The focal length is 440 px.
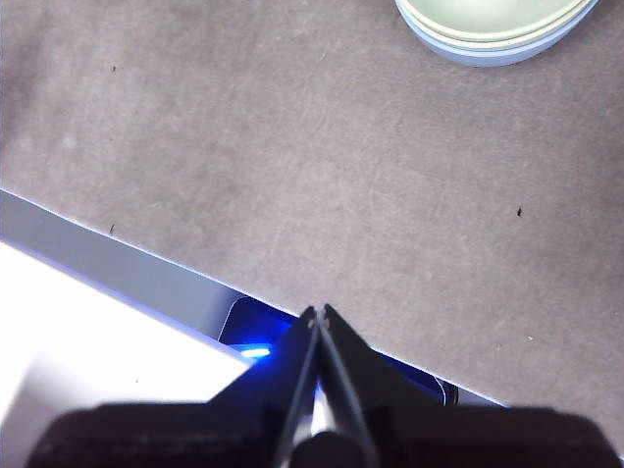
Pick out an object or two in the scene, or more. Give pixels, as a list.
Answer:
- blue light [255, 351]

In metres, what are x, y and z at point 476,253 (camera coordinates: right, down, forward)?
(0.117, 0.014, 0.315)

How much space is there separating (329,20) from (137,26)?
19.5 centimetres

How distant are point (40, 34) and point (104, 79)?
11.0 cm

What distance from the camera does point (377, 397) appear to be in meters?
0.081

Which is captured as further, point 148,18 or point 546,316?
point 148,18

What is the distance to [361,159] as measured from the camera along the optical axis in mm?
350

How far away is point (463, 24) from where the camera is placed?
0.942 ft

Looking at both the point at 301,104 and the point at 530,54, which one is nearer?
the point at 530,54

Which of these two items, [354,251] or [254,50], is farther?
[254,50]

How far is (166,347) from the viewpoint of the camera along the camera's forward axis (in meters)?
0.385

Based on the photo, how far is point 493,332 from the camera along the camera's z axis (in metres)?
0.306

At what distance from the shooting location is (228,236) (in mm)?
378

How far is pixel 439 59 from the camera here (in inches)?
13.37

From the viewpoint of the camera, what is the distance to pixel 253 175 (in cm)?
37.7

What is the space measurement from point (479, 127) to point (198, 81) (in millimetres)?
247

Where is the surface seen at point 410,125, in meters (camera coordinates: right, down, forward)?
(0.076, -0.084, 0.340)

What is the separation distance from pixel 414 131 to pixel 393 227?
0.247 ft
